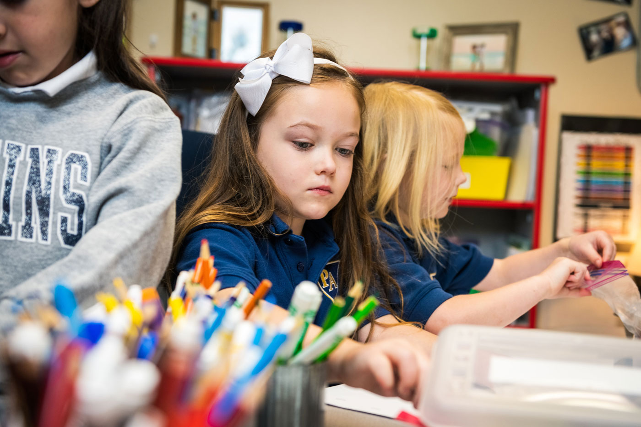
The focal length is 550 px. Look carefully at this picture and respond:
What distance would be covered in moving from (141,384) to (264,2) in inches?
90.9

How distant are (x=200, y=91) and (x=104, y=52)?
4.91 ft

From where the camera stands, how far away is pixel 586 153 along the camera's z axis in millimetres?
2324

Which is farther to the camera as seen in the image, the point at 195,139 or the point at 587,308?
the point at 587,308

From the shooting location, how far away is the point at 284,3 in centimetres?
233

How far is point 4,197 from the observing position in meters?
0.67

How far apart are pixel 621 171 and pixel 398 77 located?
3.42 feet

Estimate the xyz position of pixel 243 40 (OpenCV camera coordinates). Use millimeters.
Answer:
(-315, -710, 2271)

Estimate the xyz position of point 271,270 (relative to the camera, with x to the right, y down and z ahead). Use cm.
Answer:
(-7, 8, 83)

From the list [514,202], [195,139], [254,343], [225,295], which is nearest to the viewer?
[254,343]

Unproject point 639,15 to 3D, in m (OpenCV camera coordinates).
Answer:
(1.33, -0.82, 2.31)

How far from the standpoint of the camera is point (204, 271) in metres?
0.47

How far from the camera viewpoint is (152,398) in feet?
0.85

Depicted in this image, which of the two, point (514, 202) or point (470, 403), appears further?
point (514, 202)

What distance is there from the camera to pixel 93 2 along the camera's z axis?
0.75 m

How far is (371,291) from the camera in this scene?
940mm

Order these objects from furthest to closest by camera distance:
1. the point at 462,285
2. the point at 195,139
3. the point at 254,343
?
the point at 462,285, the point at 195,139, the point at 254,343

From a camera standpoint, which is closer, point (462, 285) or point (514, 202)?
point (462, 285)

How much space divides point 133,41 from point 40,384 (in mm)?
2251

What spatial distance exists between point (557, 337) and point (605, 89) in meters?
2.25

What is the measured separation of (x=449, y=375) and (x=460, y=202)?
5.77ft

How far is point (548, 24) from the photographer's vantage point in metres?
2.33

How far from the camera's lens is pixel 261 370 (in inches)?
11.7
